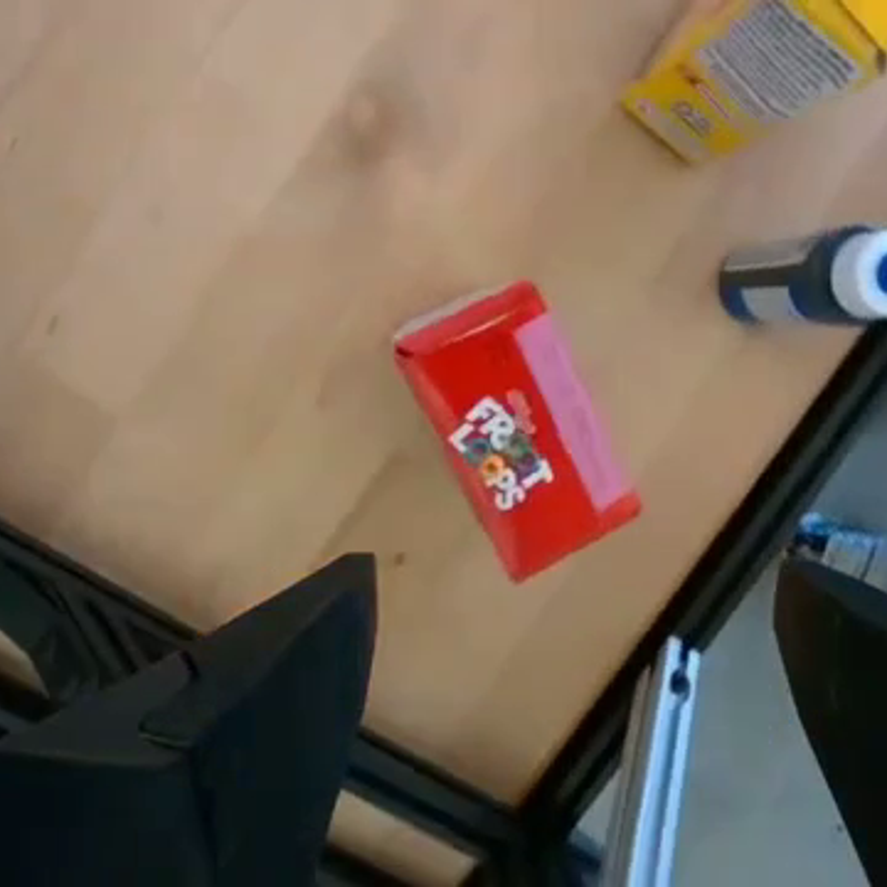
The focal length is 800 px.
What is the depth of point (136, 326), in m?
0.30
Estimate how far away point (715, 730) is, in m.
1.34
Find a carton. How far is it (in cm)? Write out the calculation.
Position in the image: (516, 432)
Edges: (457, 304), (579, 549)
Size in the image = √((579 - 457)² + (549 - 304)²) = 274 px
Real size ≈ 7.3 cm
Distance from the camera = focal length × real size / size in the image = 800 × 7.3 / 274 = 21.3 cm
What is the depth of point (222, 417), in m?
0.32
